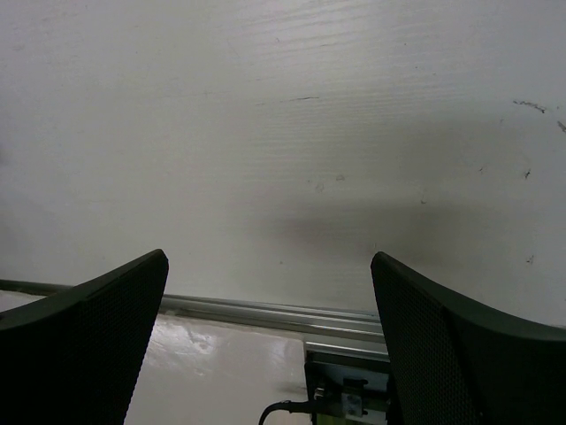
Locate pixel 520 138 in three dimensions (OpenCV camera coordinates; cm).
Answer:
(12.1, -4.0, 17.4)

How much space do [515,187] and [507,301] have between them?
80 millimetres

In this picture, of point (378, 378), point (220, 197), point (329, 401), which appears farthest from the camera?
point (329, 401)

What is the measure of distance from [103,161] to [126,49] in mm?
86

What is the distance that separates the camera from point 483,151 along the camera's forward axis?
18.2 cm

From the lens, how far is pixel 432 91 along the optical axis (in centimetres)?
17.6

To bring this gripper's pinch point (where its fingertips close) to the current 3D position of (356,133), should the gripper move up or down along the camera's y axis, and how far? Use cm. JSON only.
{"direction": "up", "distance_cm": 6.4}

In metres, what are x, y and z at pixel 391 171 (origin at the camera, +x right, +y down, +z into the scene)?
(0.063, -0.027, 0.201)

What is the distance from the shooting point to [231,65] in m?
0.198

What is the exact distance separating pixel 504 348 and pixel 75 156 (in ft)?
0.958

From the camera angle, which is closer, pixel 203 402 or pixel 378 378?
pixel 378 378

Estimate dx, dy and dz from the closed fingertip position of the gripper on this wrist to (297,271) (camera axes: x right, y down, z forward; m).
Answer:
(0.017, 0.023, 0.106)

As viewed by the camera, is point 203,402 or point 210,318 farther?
point 203,402

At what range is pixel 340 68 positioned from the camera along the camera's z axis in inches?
7.19

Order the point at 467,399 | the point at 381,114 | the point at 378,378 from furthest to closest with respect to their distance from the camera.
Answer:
the point at 378,378, the point at 381,114, the point at 467,399

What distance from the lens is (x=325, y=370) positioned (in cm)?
29.7

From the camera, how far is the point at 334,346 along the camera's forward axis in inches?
11.10

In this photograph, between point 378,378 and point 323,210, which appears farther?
point 378,378

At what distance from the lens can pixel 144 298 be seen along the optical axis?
0.125 meters

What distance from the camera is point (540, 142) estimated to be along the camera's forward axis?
6.80 inches

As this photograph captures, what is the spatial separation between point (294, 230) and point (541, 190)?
144 millimetres

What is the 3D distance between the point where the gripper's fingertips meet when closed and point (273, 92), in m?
0.101

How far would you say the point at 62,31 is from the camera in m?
0.216

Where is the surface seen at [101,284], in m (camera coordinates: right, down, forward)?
(-0.054, 0.020, 0.101)

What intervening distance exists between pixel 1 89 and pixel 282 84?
21.6 cm

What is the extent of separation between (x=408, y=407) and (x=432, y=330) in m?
0.034

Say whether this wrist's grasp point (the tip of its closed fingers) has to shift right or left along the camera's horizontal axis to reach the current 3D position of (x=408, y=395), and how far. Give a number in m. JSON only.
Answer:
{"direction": "right", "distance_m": 0.045}
